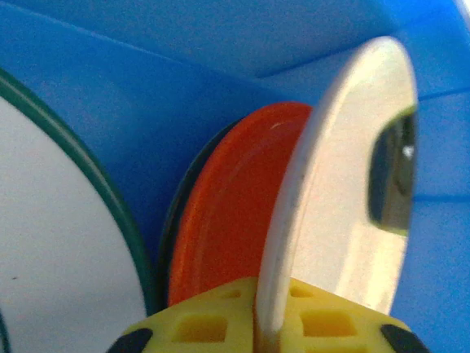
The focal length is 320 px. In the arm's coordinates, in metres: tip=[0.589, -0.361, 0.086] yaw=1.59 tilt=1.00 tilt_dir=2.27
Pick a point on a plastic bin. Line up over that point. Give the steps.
Plastic bin: at (456, 224)
Spot straight below the gripper: (214, 282)
Error right in the picture ≈ 0.133 m
Error up in the picture ≈ 0.014 m
Picture right, in the arm's axes = (cos(yaw), sin(yaw)) = (cos(1.59), sin(1.59)) = (-0.019, 1.000)
Picture up, in the arm's axes = (-sin(yaw), cos(yaw)) = (-1.000, -0.019)
Move = error right × picture right + error up × picture up = 0.133 × (-0.019, 1.000) + 0.014 × (-1.000, -0.019) = (-0.017, 0.133) m
Target = tip + move = (0.589, -0.361) + (-0.017, 0.133) = (0.572, -0.228) m
Length of the move = √((-0.017)² + 0.133²) = 0.134 m
Lined up to begin with (within 0.02 m)? 0.134 ≥ 0.02, so no
